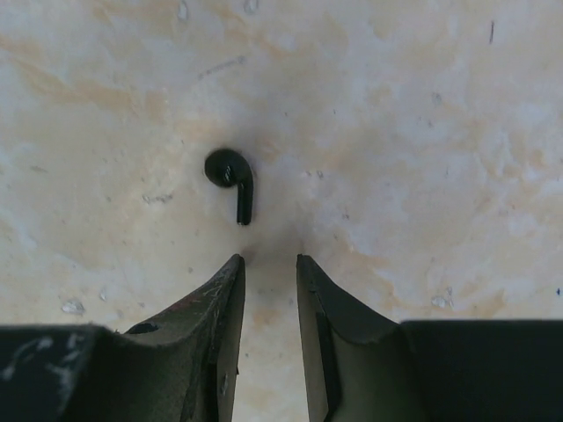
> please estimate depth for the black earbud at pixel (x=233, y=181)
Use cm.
about 13.6 cm
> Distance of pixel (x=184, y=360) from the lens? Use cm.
about 5.0 cm
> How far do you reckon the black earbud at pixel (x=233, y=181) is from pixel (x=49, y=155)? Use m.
about 0.070 m
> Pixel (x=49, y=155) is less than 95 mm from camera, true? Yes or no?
no
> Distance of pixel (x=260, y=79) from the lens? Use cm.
about 12.8 cm
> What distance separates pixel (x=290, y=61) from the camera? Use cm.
about 12.7 cm
